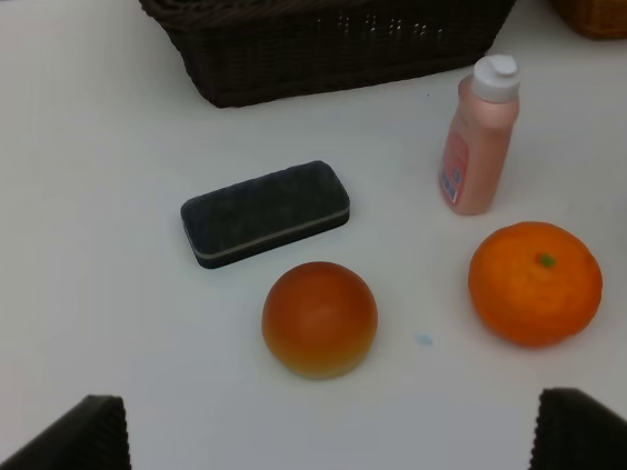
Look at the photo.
[INFO] nearer of the peach fruit at pixel x=318, y=317 and the dark basket at pixel x=329, y=45: The peach fruit.
[INFO] less depth (the spot at x=20, y=221 vs the spot at x=304, y=282): The spot at x=304, y=282.
[INFO] the spot at x=380, y=135 vs the eraser at pixel x=265, y=212 farther: The spot at x=380, y=135.
[INFO] Euclidean the peach fruit at pixel x=318, y=317–the eraser at pixel x=265, y=212: 10.4 cm.
[INFO] distance the dark basket at pixel x=329, y=45 to the spot at x=357, y=375: 23.6 cm.
[INFO] the spot at x=327, y=189/the spot at x=41, y=405 farther from lens: The spot at x=327, y=189.
[INFO] the spot at x=479, y=286 distance to camera: 36.8 cm.
